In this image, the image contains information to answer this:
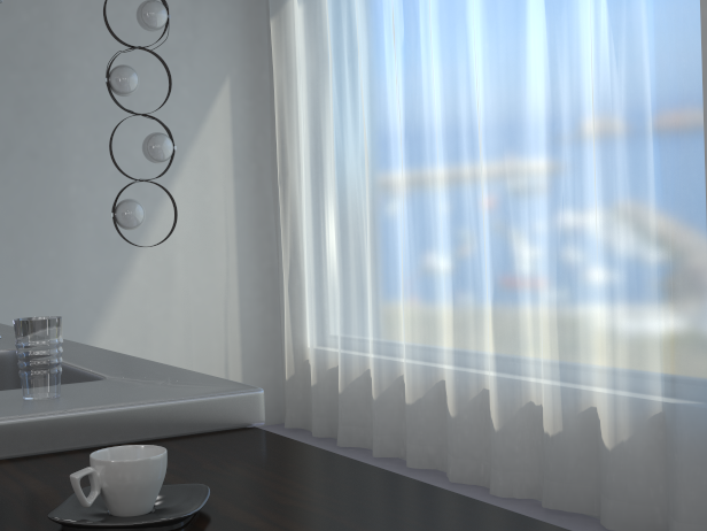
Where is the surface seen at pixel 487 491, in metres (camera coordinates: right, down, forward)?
(0.58, 0.99, 4.52)

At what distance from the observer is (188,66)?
19.7ft

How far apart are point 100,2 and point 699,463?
13.2 ft

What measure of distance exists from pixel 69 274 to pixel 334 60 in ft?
6.20

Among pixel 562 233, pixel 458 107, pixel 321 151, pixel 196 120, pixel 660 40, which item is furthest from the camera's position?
pixel 196 120

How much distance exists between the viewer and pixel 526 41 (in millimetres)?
4225

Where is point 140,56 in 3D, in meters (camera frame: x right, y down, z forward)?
(-1.24, -1.21, 5.84)

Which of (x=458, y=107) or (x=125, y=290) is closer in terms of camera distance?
(x=458, y=107)

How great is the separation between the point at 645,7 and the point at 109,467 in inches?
125

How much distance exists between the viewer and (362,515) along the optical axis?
3.32ft

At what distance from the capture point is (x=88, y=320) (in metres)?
5.68

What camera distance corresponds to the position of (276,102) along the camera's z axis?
599 centimetres

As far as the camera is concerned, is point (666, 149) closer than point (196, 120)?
Yes

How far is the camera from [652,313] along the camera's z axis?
3.72m

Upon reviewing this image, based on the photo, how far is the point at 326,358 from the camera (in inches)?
224

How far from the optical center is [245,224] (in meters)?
6.19

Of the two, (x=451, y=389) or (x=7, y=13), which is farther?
(x=7, y=13)

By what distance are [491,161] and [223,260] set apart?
2285mm

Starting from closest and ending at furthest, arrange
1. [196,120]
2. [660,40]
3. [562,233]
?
[660,40] < [562,233] < [196,120]

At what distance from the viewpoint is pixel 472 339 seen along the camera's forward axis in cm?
457

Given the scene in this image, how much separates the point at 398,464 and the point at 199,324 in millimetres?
1618

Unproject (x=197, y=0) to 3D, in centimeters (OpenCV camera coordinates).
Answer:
(-93, -158, 603)

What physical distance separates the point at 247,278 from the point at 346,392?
1.13 meters
